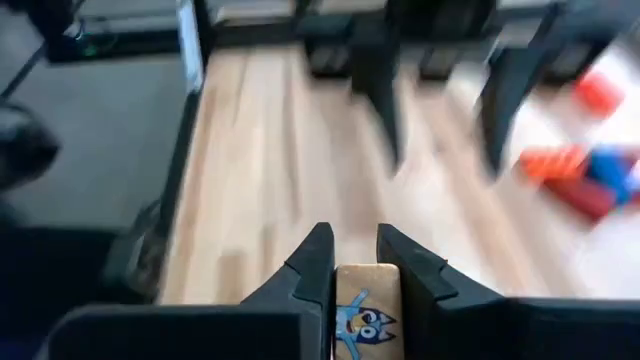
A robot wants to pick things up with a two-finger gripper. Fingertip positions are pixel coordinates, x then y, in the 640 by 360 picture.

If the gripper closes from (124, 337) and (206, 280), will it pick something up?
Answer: No

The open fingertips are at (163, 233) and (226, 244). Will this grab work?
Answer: No

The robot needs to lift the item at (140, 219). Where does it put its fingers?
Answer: [[93, 295], [171, 228]]

